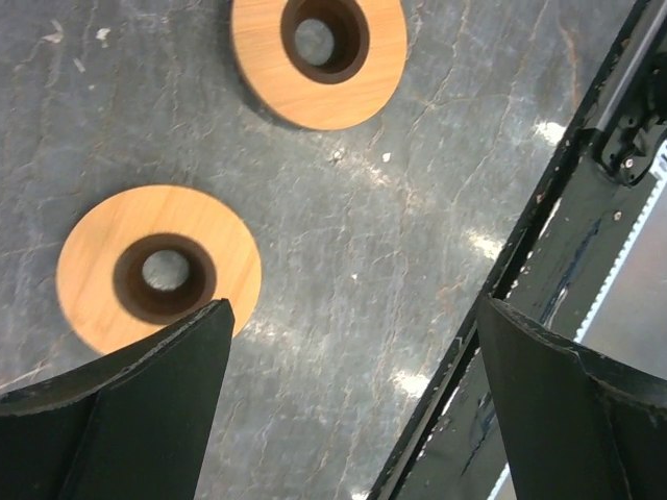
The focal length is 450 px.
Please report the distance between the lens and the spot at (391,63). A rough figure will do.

I'd say 31cm.

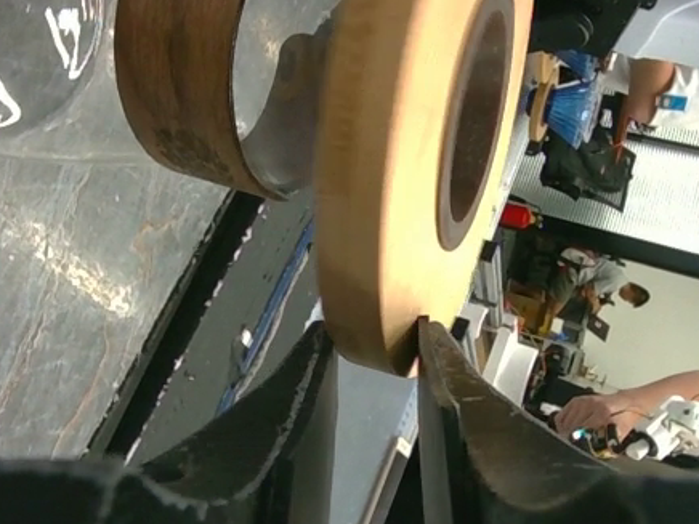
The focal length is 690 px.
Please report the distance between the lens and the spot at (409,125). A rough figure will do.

I'd say 11cm.

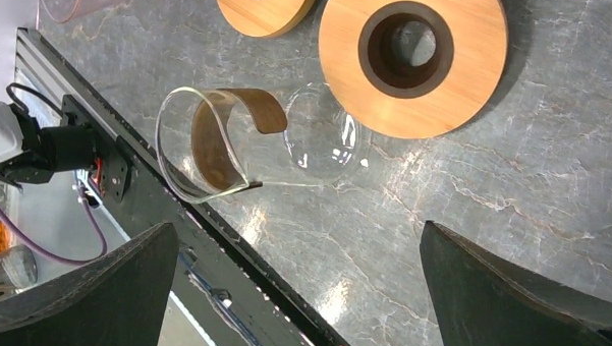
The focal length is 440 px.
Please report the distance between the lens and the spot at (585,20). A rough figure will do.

I'd say 24cm.

